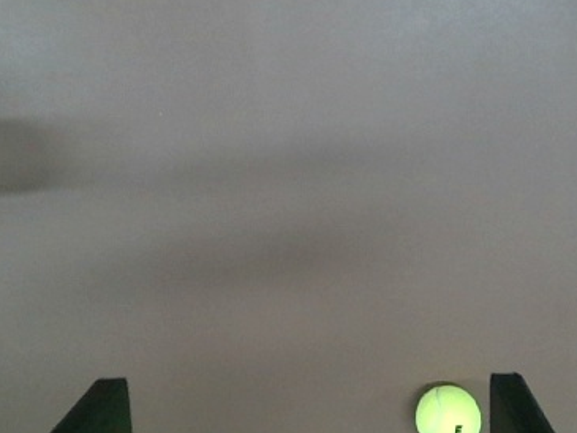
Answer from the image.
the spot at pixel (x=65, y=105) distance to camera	67 centimeters.
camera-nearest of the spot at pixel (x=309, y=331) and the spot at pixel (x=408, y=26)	The spot at pixel (x=408, y=26).
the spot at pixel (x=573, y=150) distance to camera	60 centimeters.
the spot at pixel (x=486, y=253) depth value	64 centimeters.
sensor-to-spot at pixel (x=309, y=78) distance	62 centimeters.
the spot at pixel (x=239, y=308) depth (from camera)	70 centimeters.
